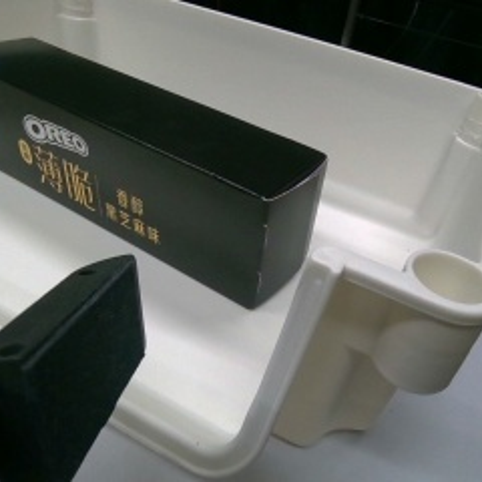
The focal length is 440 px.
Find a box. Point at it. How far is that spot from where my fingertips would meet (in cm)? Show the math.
Where the fingertips would meet: pixel (331, 266), depth ≈ 11.2 cm
Box: pixel (131, 159), depth ≈ 17.0 cm
Forward = object depth - fingertip depth = 17.0 - 11.2 = 5.8 cm
Right of the fingertips ≈ -7.3 cm
Down from the fingertips ≈ -3.8 cm
Distance = sqrt(forward^2 + right^2 + down^2) = sqrt(5.8^2 + (-7.3)^2 + (-3.8)^2) = 10.1 cm
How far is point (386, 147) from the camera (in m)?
0.26
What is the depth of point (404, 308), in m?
0.08
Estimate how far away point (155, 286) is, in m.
0.18
